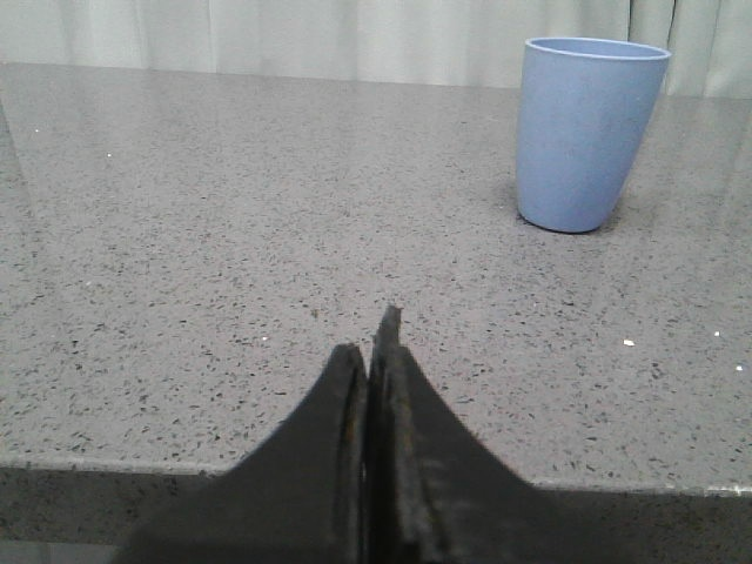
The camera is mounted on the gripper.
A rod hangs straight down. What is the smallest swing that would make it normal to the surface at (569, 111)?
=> Around 83°.
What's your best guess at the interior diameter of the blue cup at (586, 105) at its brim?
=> Around 7.3 cm.
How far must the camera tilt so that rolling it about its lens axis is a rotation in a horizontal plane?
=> Around 60°.
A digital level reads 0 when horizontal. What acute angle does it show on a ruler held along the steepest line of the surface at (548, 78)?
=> Around 87°.
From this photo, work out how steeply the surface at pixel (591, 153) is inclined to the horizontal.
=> Around 82°.
